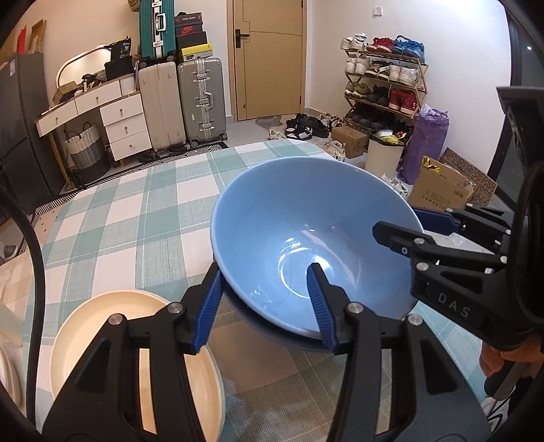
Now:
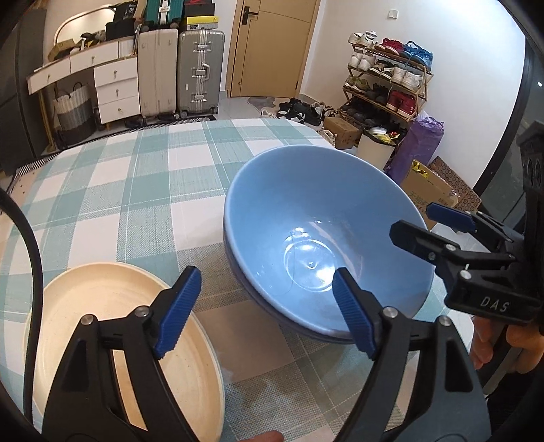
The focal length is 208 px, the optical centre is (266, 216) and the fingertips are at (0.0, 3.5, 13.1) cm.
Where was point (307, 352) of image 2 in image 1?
[311, 364]
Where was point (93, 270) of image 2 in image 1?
[113, 298]
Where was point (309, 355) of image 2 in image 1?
[313, 366]
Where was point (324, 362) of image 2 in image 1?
[328, 372]
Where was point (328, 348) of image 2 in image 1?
[332, 359]
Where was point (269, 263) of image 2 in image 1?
[264, 274]
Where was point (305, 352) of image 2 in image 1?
[309, 363]
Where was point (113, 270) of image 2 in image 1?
[131, 297]
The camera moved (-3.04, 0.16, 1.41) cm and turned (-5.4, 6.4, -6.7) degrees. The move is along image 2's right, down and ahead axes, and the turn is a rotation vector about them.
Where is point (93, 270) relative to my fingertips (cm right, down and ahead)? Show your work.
Same point in image 1: (113, 298)
Lens distortion: significant, but it mostly cancels in the depth
Corrected for the turn = (113, 298) rotated by (5.4, -6.4, 6.7) degrees = (71, 262)
Parallax in x = 71 - 93 = -22 px
Pixels from centre = 71 - 266 = -195 px
Depth = (focal length * move right - pixels from centre * move ahead) / parallax = (208 * (-3.04) - (-195) * 1.41) / (-22) = (-632.32 - (-274.95)) / (-22) = -357.37 / (-22) = 16.2 cm
Right of the camera ≈ -18.7 cm
Down from the camera ≈ 5.9 cm
Offset = (right, down, depth) - fingertips = (-18.7, 5.9, 16.2) - (0.0, 3.5, 13.1) = (-18.7, 2.4, 3.1) cm
Between the fingers? no
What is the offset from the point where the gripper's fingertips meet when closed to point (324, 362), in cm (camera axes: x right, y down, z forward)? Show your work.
Same point in image 1: (328, 372)
Lens distortion: too large to triangulate
Depth by eye ≈ 15.3 cm
Right of the camera ≈ 5.5 cm
Down from the camera ≈ 13.7 cm
Offset = (right, down, depth) - fingertips = (5.5, 13.7, 15.3) - (0.0, 3.5, 13.1) = (5.5, 10.2, 2.2) cm
Between the fingers? no
